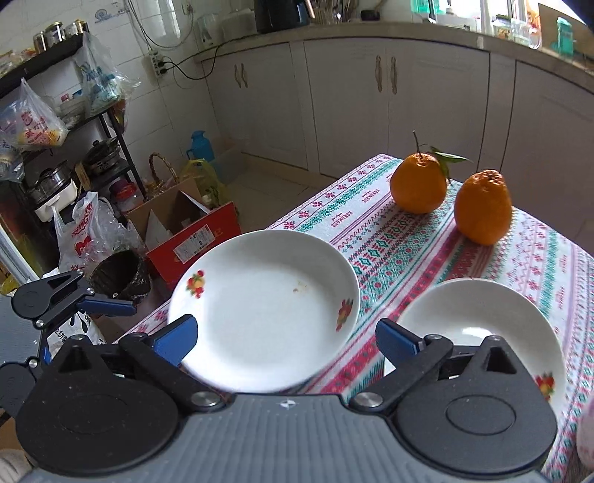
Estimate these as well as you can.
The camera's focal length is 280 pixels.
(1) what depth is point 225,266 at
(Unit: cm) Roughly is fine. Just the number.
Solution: 30
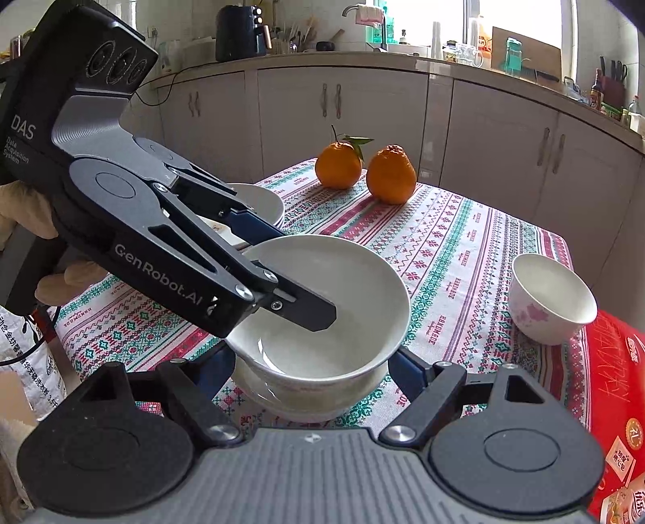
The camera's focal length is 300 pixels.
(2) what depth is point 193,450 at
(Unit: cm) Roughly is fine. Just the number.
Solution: 5
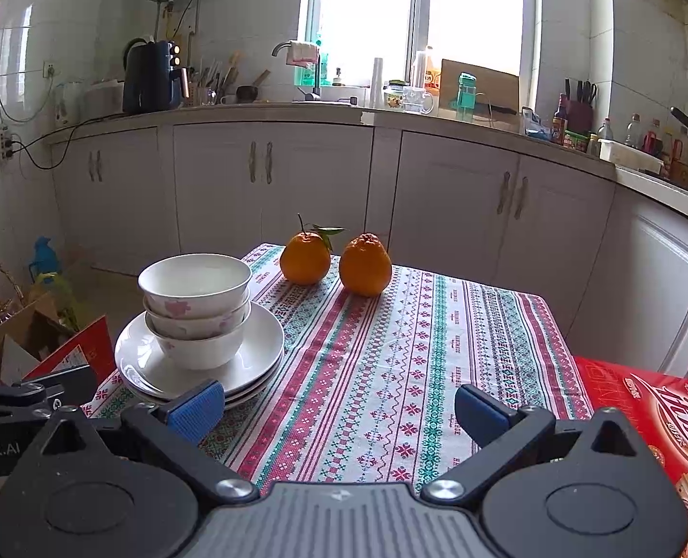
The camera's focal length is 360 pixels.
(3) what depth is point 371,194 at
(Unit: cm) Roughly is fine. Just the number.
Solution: 114
